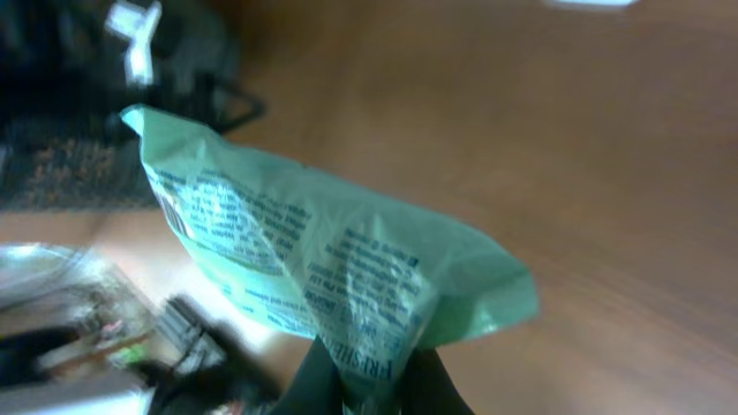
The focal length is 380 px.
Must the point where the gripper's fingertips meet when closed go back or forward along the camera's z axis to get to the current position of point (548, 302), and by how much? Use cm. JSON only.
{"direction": "forward", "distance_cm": 28.6}

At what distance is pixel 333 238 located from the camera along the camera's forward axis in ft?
0.261

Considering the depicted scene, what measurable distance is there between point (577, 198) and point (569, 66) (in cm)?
14.1

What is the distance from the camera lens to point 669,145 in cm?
34.3

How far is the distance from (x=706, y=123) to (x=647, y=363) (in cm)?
22.2

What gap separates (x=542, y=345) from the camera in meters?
0.379

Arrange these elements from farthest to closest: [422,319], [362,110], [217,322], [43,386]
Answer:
[217,322], [362,110], [43,386], [422,319]

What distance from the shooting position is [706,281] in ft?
1.055

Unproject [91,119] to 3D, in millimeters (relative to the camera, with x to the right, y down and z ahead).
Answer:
(-238, -75, 322)

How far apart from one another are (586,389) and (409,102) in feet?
1.211

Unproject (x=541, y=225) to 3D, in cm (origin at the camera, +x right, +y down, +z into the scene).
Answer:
(18.4, 2.0, 39.1)

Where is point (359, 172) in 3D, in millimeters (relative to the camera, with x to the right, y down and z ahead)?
(-9, -46, 510)

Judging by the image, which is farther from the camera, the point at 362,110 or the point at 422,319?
the point at 362,110

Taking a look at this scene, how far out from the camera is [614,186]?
1.187 feet

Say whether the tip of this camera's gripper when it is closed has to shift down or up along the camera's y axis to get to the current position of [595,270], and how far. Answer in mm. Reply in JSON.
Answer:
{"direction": "down", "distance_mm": 28}

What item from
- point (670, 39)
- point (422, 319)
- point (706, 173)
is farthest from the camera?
point (670, 39)

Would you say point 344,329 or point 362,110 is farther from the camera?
point 362,110

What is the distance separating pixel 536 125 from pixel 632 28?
12.5 centimetres

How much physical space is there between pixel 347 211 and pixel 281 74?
57.5 cm

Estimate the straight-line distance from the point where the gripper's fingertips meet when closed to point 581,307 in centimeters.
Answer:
35.1

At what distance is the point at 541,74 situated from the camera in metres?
0.405

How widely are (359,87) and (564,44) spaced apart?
255mm

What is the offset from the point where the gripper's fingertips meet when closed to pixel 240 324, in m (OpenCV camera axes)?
(-0.199, 0.154, 0.500)

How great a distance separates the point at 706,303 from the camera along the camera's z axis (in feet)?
1.051

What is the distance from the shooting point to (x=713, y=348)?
1.035ft

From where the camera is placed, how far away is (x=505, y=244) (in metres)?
0.407

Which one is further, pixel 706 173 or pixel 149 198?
pixel 149 198
